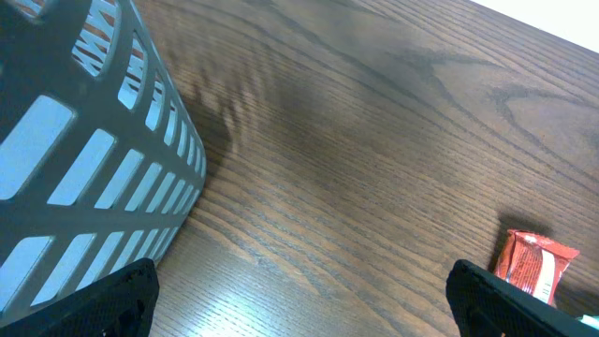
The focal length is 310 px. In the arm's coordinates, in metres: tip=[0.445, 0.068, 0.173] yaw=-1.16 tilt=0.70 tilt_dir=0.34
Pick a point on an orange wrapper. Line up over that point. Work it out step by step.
Orange wrapper: at (535, 258)
Spot straight below the gripper: (287, 256)
Gap right in the picture: about 0.201 m
Gap up in the picture: about 0.001 m
Picture right, in the arm's axes = (cos(yaw), sin(yaw)) = (cos(-1.16), sin(-1.16)) = (0.399, -0.917)
Picture up, in the arm's axes = (-sin(yaw), cos(yaw)) = (0.917, 0.399)
Move = gap right * picture right + gap up * picture up = 0.201 * (0.399, -0.917) + 0.001 * (0.917, 0.399) = (0.081, -0.184) m
New position = tip + move = (0.445, 0.068) + (0.081, -0.184) = (0.526, -0.116) m
Distance to move = sqrt(0.081^2 + (-0.184)^2) = 0.201 m
Lined up already (within 0.02 m)? 0.201 >= 0.02, so no
